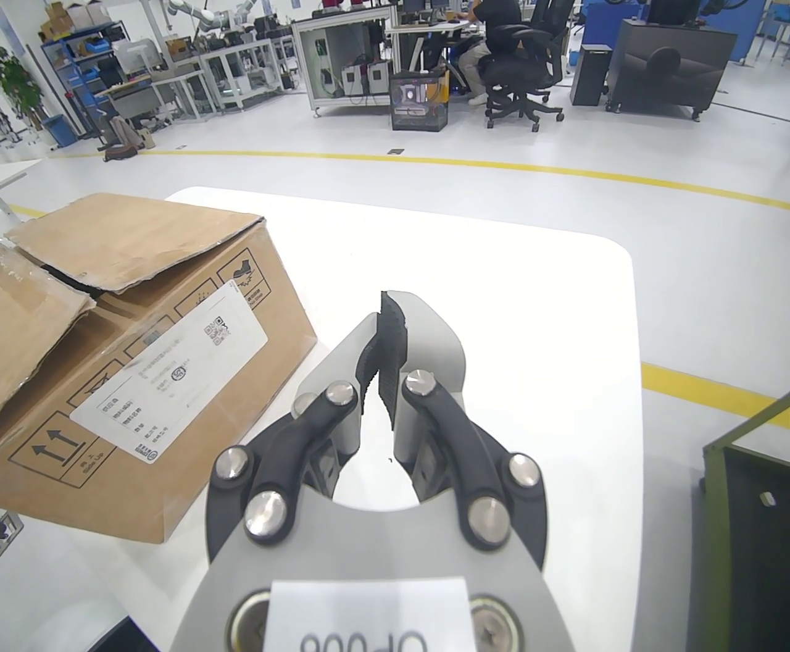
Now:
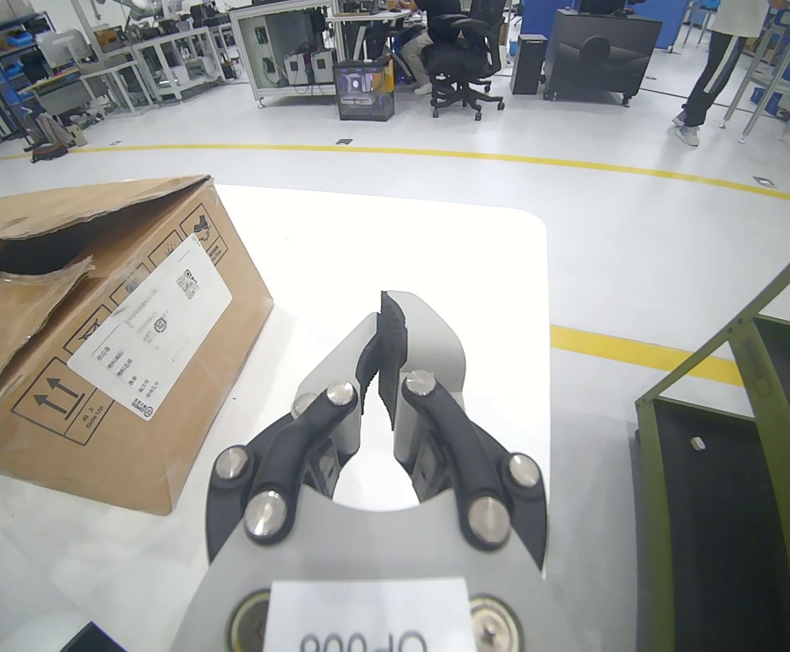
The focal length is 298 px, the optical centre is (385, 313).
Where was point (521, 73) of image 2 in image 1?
[582, 84]
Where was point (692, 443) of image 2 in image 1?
[762, 498]
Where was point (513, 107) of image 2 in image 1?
[573, 119]
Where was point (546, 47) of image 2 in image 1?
[610, 57]
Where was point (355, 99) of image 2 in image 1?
[408, 110]
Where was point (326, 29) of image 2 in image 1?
[383, 41]
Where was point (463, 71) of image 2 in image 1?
[522, 82]
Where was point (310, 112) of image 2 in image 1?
[364, 121]
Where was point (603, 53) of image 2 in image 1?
[673, 65]
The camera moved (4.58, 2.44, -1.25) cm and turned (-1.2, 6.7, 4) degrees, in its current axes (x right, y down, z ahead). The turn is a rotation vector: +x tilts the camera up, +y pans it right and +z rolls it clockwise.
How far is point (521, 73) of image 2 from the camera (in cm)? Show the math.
Match in image 1: (582, 84)
Lens distortion: too large to triangulate
Estimated depth ≈ 272.3 cm
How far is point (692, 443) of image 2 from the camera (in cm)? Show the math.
Match in image 1: (762, 498)
Lens distortion: too large to triangulate
Estimated depth ≈ 63.8 cm
